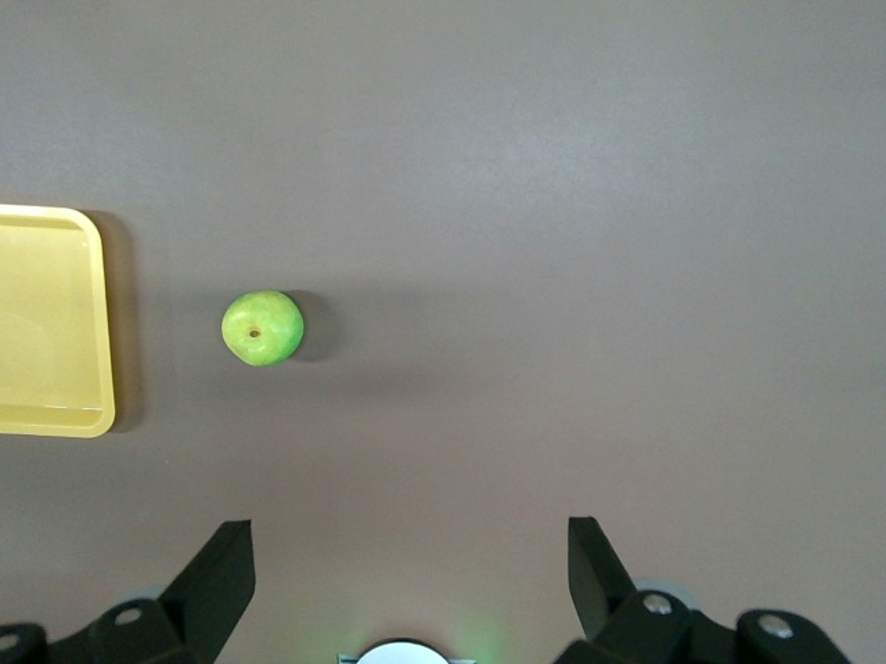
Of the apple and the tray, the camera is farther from the tray.
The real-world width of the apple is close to 8.2 centimetres.
